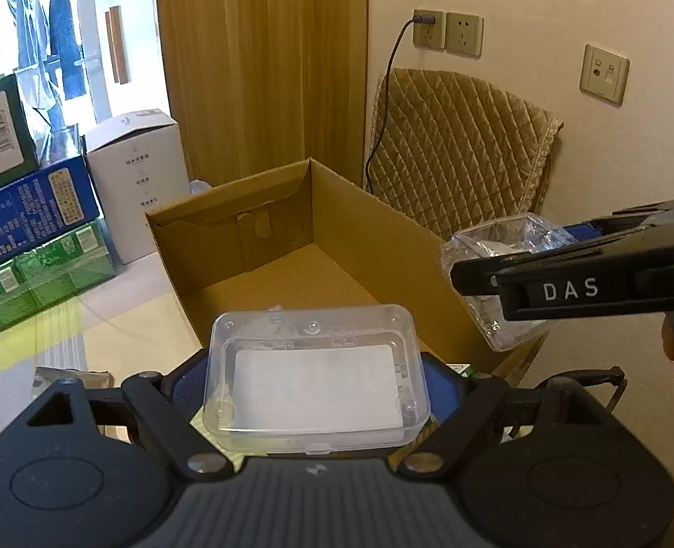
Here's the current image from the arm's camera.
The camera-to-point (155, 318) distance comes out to 41.1 centimetres.
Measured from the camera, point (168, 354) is 37.4 centimetres away.
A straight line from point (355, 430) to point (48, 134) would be 61.1 centimetres long.
